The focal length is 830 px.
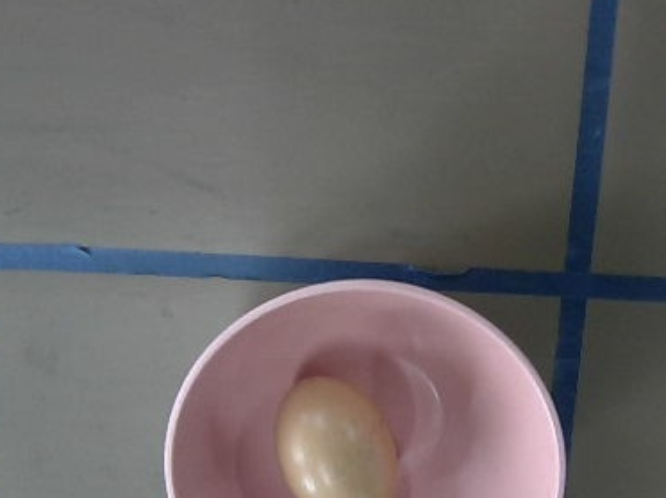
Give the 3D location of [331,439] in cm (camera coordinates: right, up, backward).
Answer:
(-0.1, -7.0, -30.1)

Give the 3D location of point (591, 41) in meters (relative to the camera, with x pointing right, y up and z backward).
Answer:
(0.095, 0.076, -0.302)

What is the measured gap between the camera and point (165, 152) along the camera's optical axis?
32.6cm

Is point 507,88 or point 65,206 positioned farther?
point 65,206

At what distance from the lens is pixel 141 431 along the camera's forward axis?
0.34m

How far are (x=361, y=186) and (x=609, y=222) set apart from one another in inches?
3.79

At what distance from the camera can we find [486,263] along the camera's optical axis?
0.32 m

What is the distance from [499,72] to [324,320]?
0.368 feet

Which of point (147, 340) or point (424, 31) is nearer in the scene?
point (424, 31)

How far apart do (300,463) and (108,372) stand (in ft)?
0.30

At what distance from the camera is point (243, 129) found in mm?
321

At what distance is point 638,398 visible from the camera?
0.32 meters

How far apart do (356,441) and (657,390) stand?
124mm

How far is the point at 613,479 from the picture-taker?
0.33 meters

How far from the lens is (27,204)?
1.098ft

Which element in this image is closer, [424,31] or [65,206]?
[424,31]

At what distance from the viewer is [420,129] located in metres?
0.31

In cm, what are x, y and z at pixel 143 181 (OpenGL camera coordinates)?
(-7.2, 2.6, -32.8)

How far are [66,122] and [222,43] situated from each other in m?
0.07

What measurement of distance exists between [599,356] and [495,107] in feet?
0.35

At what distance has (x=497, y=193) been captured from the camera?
0.31 m
